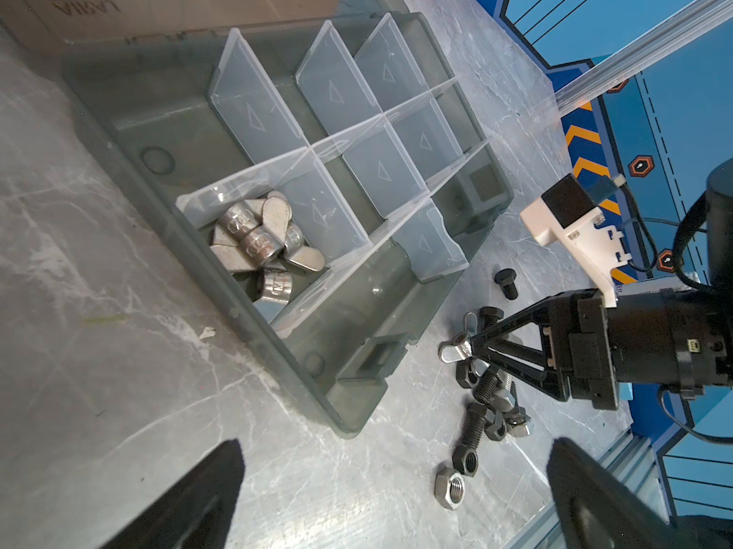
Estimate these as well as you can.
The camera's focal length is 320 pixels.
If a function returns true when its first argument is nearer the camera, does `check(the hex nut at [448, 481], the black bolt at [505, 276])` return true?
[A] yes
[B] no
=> [A] yes
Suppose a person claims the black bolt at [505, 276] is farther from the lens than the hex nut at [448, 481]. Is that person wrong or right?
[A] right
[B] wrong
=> [A] right
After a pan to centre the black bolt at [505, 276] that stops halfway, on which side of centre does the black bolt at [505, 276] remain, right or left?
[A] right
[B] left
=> [A] right
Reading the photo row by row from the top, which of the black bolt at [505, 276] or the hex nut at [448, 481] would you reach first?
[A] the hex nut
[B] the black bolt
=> [B] the black bolt
